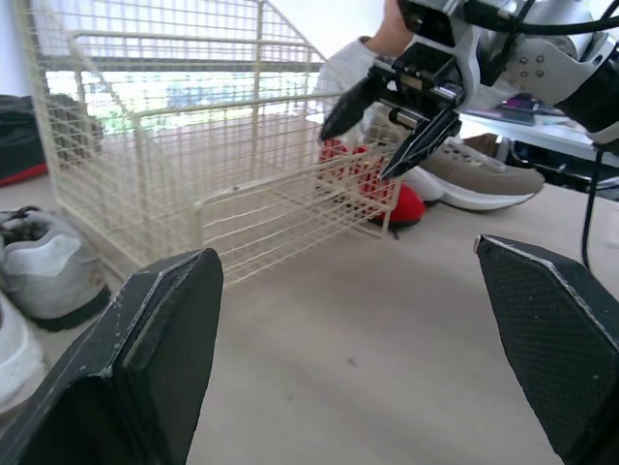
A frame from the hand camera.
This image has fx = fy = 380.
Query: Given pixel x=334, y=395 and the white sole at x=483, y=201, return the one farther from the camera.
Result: The white sole at x=483, y=201
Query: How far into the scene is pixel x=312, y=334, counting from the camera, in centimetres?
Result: 26.9cm
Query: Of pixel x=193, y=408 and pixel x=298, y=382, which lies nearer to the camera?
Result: Pixel x=193, y=408
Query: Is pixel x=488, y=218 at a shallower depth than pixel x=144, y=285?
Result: No
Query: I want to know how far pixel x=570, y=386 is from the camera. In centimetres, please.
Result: 6.6cm
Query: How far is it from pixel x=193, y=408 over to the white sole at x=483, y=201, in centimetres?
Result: 49.6cm
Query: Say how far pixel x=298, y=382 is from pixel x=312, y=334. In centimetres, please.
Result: 4.4cm
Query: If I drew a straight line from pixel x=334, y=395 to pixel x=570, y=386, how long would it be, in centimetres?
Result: 17.5cm
